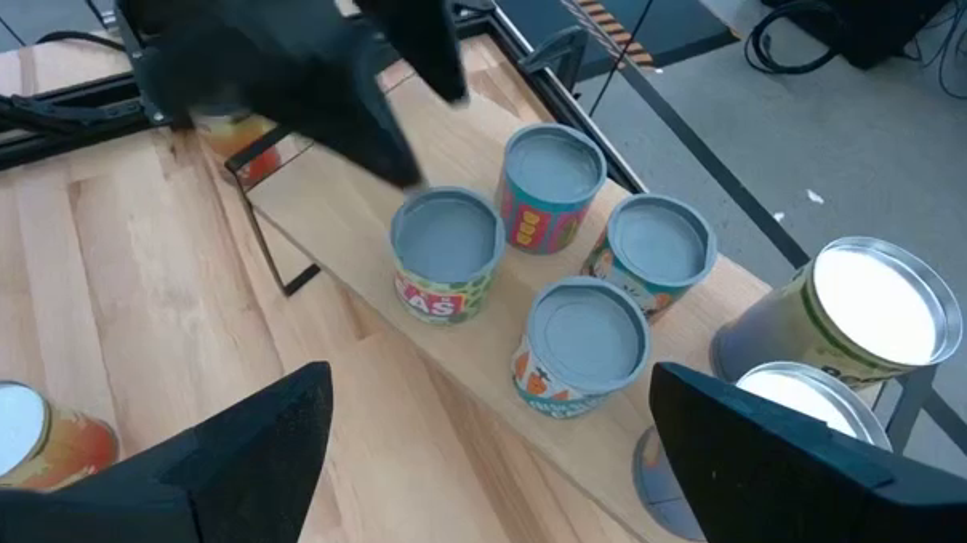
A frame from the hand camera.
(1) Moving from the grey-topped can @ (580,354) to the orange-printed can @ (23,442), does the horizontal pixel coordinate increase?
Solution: no
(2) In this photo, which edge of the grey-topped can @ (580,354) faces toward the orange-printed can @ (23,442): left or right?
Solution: left
